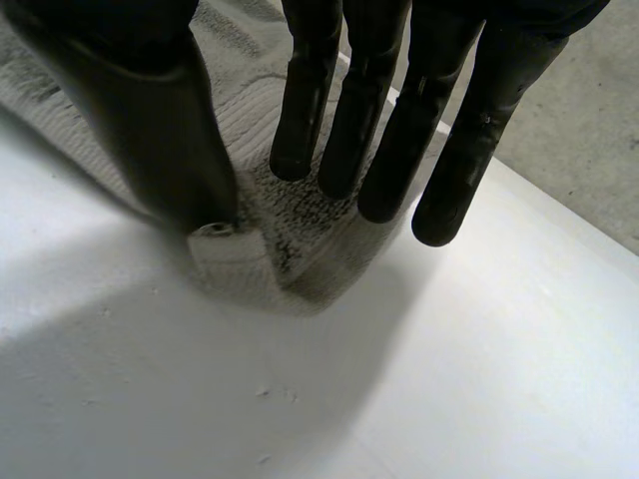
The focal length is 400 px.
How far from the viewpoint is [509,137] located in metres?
0.55

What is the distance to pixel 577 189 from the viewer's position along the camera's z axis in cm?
52.3

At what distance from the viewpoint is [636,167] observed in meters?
0.48

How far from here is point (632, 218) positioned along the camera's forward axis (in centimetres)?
50.2

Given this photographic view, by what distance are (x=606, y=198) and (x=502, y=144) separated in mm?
148

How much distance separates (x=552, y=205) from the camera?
20.08 inches

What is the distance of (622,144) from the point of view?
48.6 centimetres

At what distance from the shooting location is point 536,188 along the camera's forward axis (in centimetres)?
53.6

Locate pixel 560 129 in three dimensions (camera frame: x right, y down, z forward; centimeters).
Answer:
(32.2, -14.1, 51.4)

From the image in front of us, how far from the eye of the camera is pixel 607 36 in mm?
465

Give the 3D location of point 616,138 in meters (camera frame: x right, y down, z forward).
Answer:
(0.376, -0.123, 0.487)

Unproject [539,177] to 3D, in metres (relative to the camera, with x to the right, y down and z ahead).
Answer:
(0.309, -0.082, 0.540)

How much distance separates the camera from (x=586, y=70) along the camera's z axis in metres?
0.48
